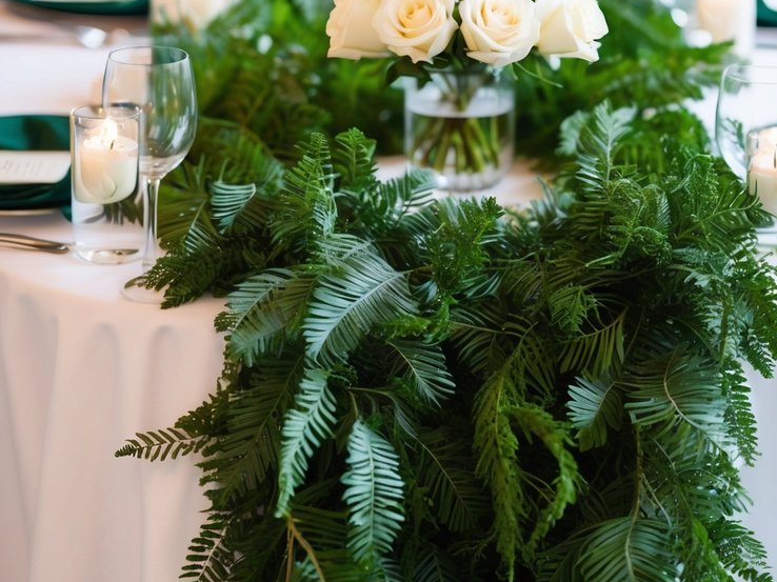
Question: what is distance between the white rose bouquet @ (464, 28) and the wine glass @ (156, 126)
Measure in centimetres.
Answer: 26

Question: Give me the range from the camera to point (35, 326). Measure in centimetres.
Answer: 198

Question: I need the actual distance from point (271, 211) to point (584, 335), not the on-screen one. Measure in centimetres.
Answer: 28

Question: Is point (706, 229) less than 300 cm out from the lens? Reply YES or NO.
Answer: YES

